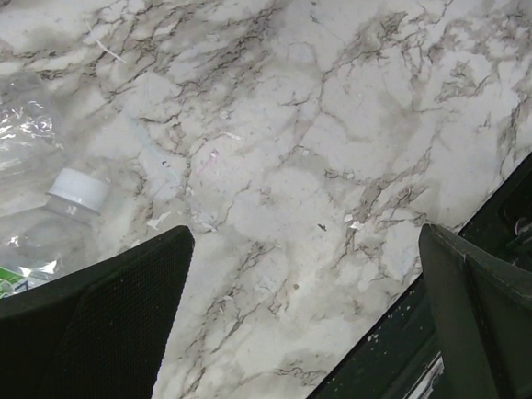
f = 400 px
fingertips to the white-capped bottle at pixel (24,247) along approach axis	1.1 in.
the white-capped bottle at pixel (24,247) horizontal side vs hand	Left.
